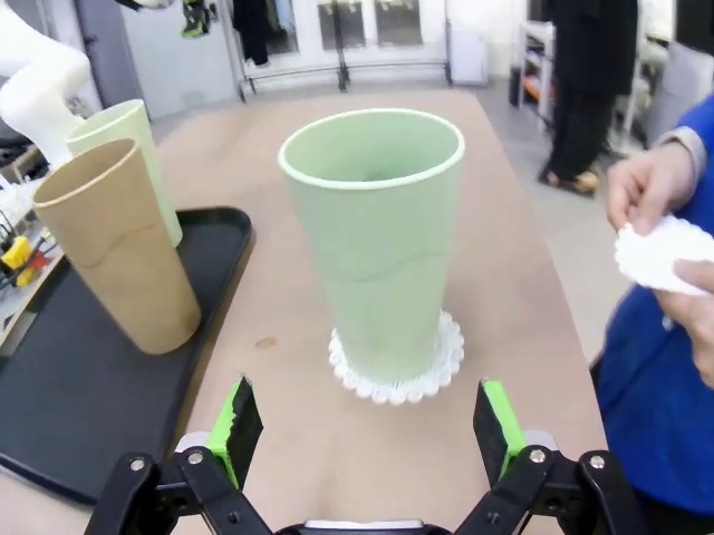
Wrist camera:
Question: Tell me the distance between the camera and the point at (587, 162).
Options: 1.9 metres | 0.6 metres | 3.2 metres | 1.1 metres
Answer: 1.9 metres

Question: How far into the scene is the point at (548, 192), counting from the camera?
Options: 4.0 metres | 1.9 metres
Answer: 1.9 metres

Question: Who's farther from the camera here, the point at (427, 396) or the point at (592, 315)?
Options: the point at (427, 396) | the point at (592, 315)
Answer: the point at (592, 315)

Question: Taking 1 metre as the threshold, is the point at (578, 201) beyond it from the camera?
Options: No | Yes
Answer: Yes

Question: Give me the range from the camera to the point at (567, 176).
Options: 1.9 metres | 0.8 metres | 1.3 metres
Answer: 1.9 metres

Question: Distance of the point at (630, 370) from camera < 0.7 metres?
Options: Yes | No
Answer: Yes

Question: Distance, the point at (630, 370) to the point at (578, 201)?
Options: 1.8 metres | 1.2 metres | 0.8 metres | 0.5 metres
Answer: 1.8 metres

